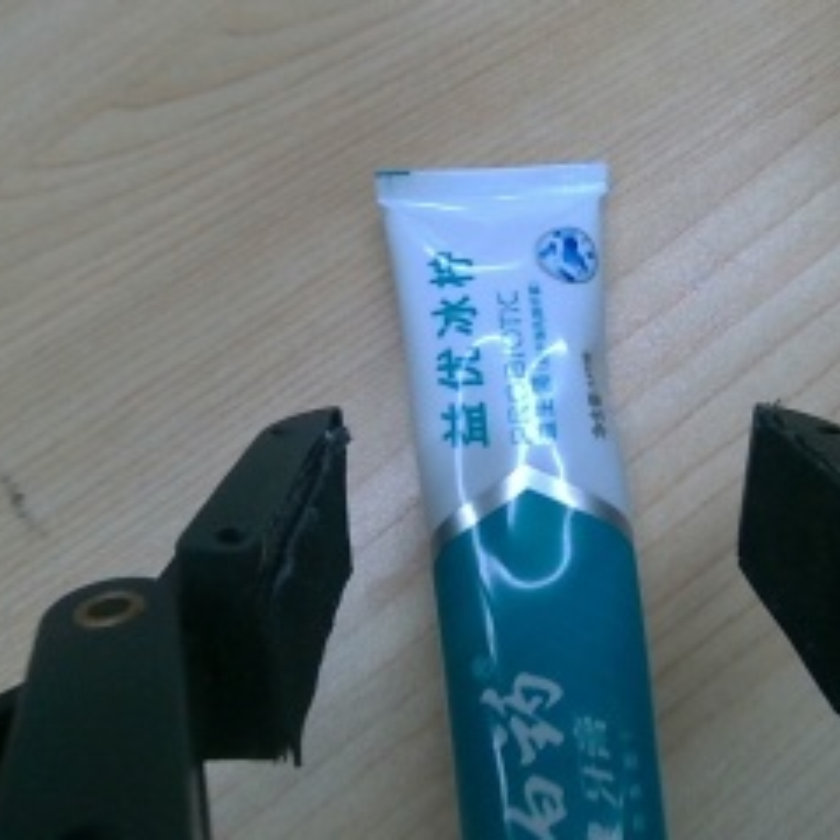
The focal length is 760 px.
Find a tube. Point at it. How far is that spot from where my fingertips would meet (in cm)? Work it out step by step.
Where the fingertips would meet: at (530, 470), depth: about 11.4 cm
Tube: at (519, 435), depth: about 13.2 cm
Forward = object depth - fingertip depth = 13.2 - 11.4 = 1.8 cm
Right of the fingertips: about 0.0 cm
Down from the fingertips: about -0.5 cm
Distance = sqrt(forward^2 + right^2 + down^2) = sqrt(1.8^2 + 0.0^2 + (-0.5)^2) = 1.9 cm
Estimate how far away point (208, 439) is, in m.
0.155
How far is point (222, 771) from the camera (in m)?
0.142
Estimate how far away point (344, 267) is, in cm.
16.1
